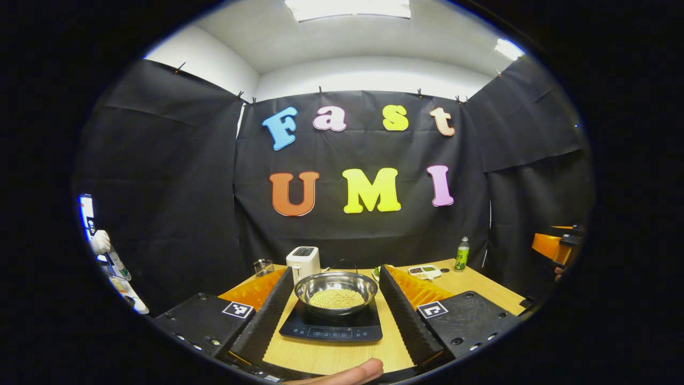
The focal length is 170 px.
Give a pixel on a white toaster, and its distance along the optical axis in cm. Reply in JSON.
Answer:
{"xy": [303, 261], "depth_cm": 65.1}

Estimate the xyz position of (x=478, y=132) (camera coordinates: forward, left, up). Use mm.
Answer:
(943, -1119, 586)

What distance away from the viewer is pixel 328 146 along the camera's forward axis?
1.060 metres

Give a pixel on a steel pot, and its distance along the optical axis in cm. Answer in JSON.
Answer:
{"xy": [336, 291], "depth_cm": 51.9}

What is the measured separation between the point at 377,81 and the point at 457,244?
1.617 m

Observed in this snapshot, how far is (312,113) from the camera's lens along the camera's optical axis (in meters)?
1.074

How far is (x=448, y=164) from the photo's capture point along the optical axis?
38.91 inches

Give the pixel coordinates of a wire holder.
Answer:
(264, 266)

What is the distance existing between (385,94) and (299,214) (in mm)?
1172

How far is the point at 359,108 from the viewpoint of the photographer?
42.06 inches

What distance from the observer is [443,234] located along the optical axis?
37.64 inches

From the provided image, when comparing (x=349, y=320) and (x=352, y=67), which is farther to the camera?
(x=352, y=67)

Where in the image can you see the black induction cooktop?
(332, 327)

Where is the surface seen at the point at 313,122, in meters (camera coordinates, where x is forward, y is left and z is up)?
(1.065, 0.181, 0.578)

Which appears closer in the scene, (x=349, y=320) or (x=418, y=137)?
(x=349, y=320)

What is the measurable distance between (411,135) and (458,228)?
0.802 meters

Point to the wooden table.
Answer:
(331, 355)

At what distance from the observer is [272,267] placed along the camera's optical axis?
28.92 inches

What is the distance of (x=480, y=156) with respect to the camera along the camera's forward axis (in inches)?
37.75

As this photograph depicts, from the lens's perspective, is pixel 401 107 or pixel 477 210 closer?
pixel 477 210

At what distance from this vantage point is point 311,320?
360 mm

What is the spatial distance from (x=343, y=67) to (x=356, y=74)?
1.311 feet
